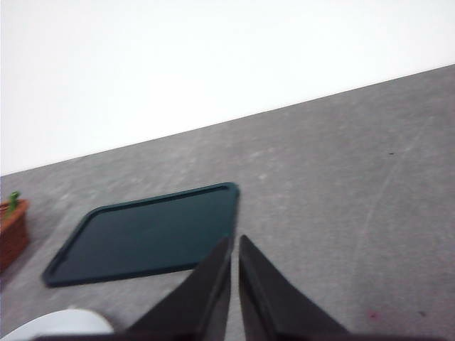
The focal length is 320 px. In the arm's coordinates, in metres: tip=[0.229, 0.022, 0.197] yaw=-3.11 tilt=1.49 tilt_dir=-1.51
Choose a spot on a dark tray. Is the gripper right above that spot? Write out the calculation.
Dark tray: pixel (146, 236)
Where the gripper would land: below the image
Offset right in the image ≈ -0.181 m
Offset up in the image ≈ 0.267 m
Image right, in the arm's axes = (cos(yaw), sin(yaw)) = (cos(-3.11), sin(-3.11)) = (-1.000, -0.032)
Image up, in the arm's axes = (-sin(yaw), cos(yaw)) = (0.032, -1.000)
Move = offset right × image right + offset up × image up = -0.181 × (-1.000, -0.032) + 0.267 × (0.032, -1.000) = (0.190, -0.261) m
Target = tip + move = (0.229, 0.022) + (0.190, -0.261) = (0.419, -0.239) m
Length of the move = √(0.190² + (-0.261)²) = 0.323 m
Lined up (within 0.02 m)? 0.323 ≥ 0.02, so no
